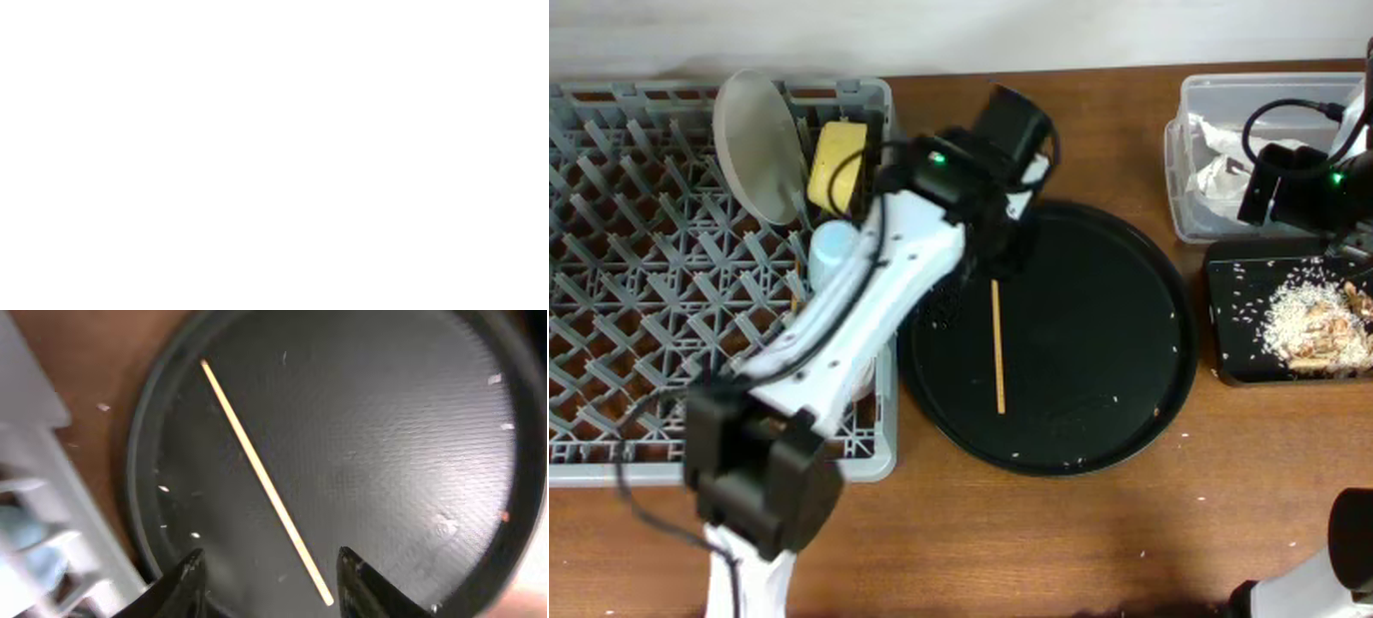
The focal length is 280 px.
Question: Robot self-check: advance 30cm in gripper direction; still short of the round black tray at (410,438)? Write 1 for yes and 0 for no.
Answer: 0

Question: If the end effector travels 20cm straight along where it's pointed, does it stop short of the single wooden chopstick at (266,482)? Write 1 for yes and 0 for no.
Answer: 0

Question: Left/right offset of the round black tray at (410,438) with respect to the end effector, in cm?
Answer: 12.2cm to the right.

